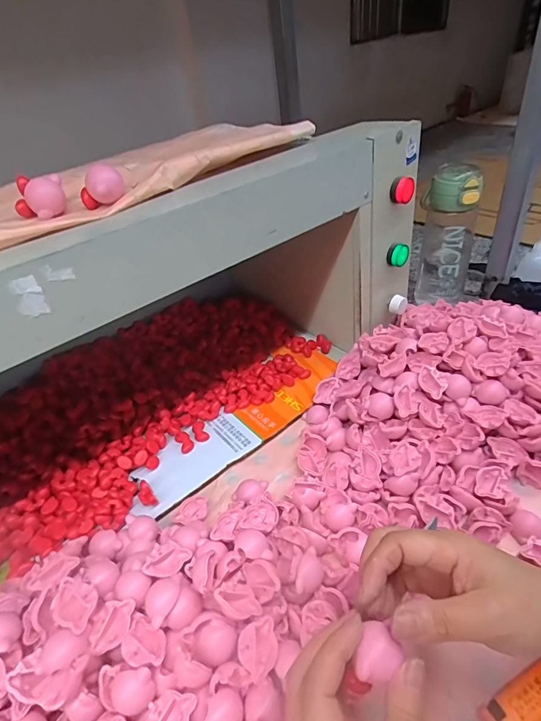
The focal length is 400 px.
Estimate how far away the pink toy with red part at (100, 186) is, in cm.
31.8
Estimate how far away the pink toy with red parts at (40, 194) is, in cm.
31.4
